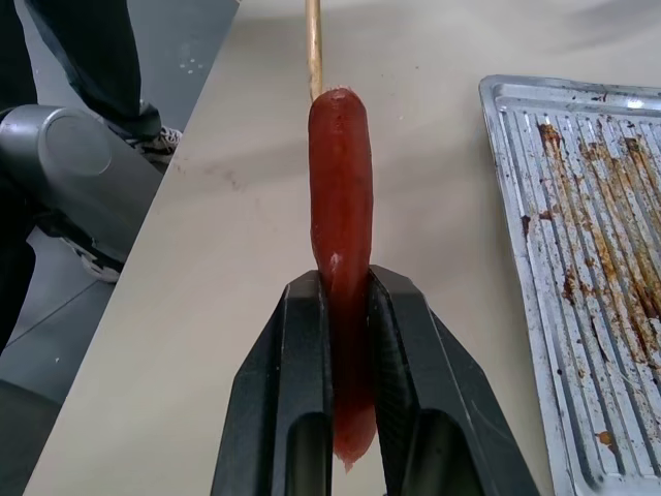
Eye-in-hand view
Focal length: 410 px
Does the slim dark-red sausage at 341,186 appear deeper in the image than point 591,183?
no

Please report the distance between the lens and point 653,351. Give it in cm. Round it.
It's roughly 18 centimeters from the lens.

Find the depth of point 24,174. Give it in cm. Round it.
Point 24,174 sits about 35 centimeters away.

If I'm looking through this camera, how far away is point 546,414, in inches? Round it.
It's 6 inches away.

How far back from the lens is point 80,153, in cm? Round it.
Depth: 36 centimeters.

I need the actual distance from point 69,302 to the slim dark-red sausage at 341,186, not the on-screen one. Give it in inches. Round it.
About 42 inches apart.

